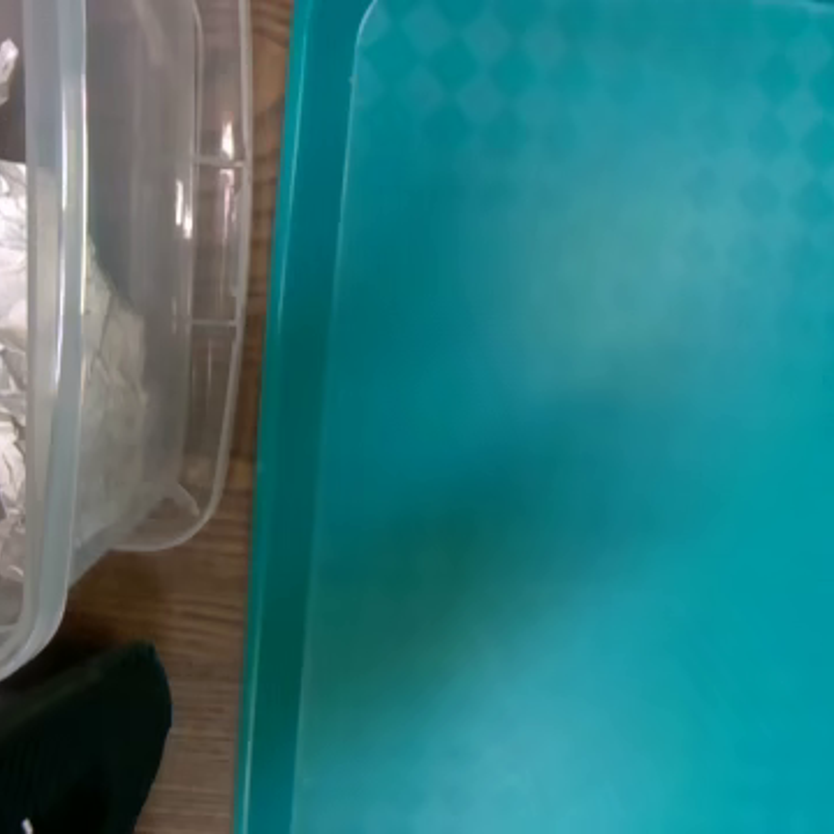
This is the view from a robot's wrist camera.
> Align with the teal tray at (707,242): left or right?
right
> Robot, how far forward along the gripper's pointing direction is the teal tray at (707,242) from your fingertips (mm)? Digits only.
165
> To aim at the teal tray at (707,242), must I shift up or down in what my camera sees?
up
